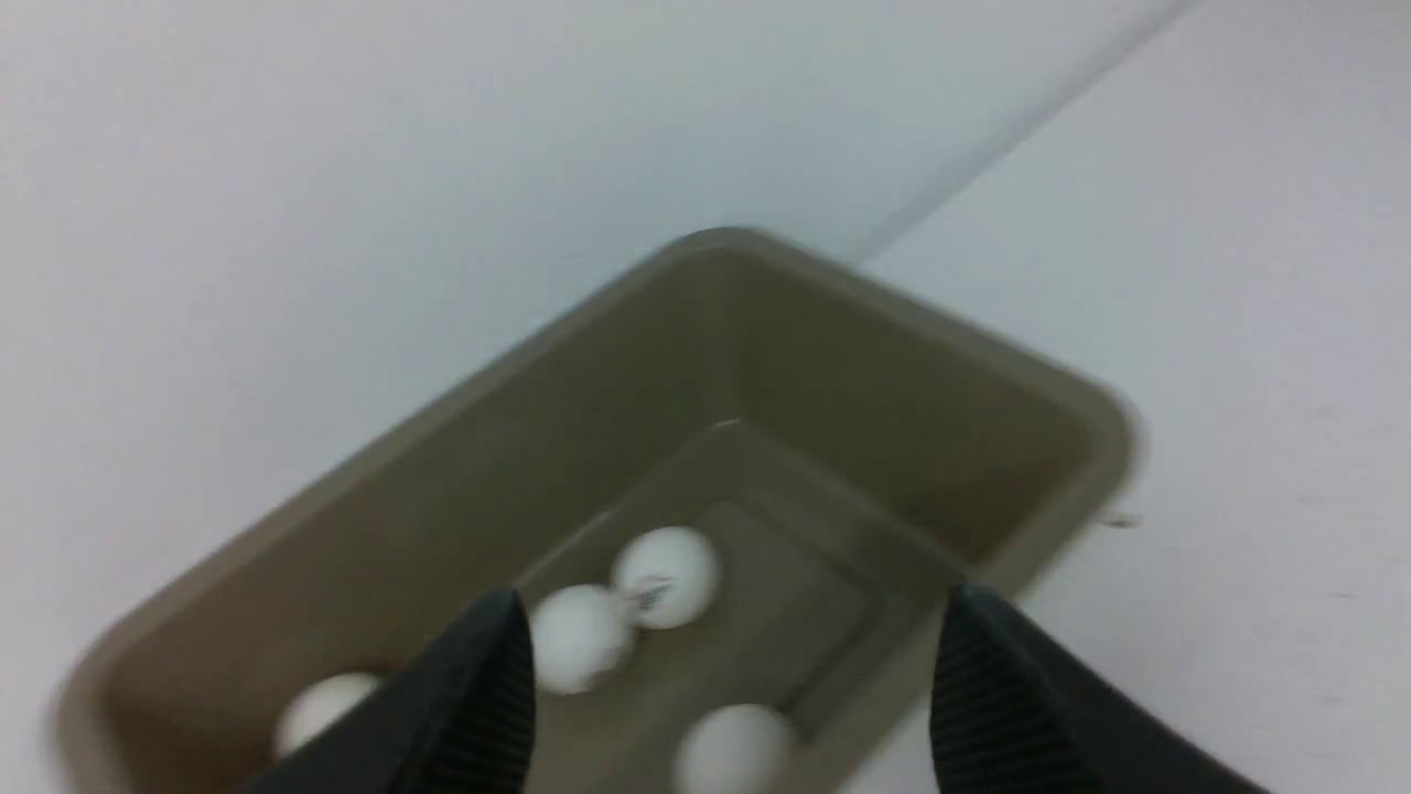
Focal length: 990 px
Operator: To push the table tennis ball at pixel <668, 560> away from the plain ball at pixel <315, 698>, should I put my hand on the left or right side of the table tennis ball at pixel <668, 560>, as seen from the camera?
Robot: Left.
Operator: Which way, leftward or rightward in the camera's view, must the table tennis ball at pixel <668, 560> be slid to knock into the plain ball at pixel <315, 698>?
Robot: Leftward.
Operator: With y measured downward from the top of the image, whose center has the lower y number, the plain ball at pixel <315, 698> or the table tennis ball at pixel <668, 560>?
Robot: The table tennis ball.
